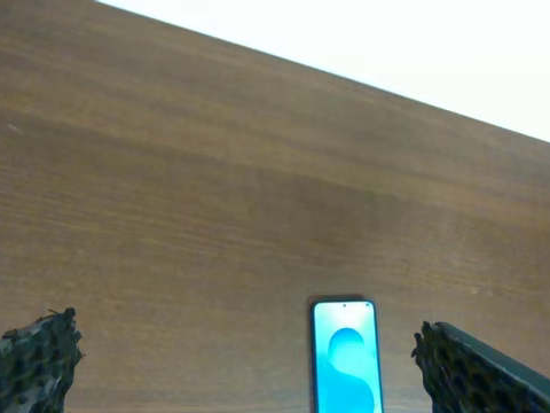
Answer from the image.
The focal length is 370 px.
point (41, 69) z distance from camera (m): 0.360
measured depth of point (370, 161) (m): 0.480
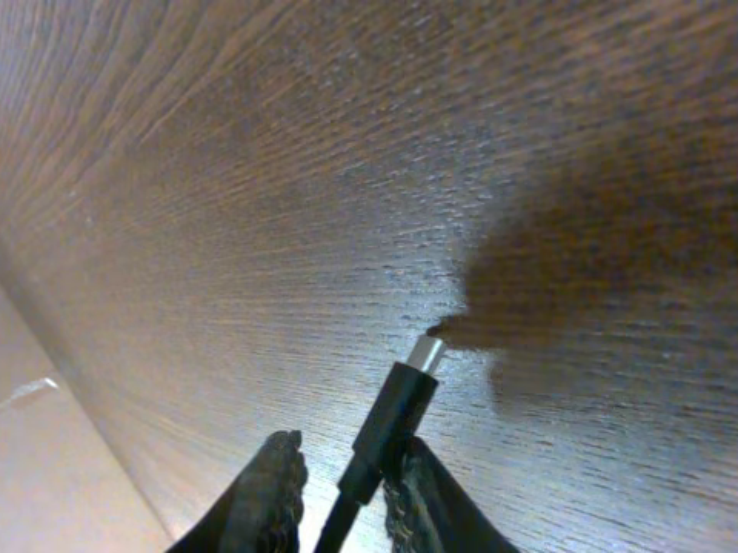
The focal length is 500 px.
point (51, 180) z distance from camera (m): 0.252
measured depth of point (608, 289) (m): 0.071
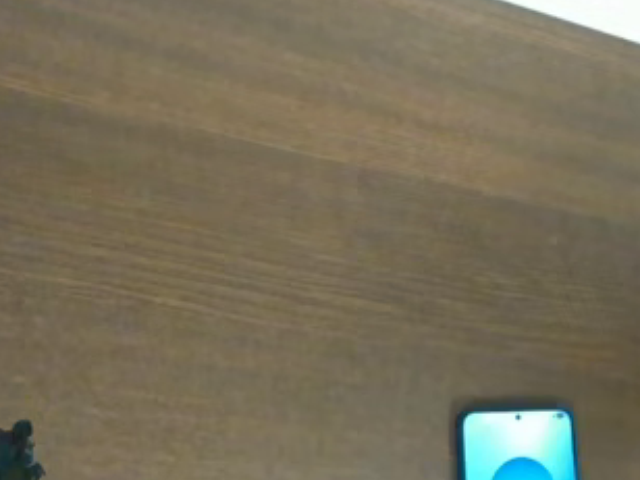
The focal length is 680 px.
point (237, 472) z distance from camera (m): 0.359
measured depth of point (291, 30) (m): 0.431
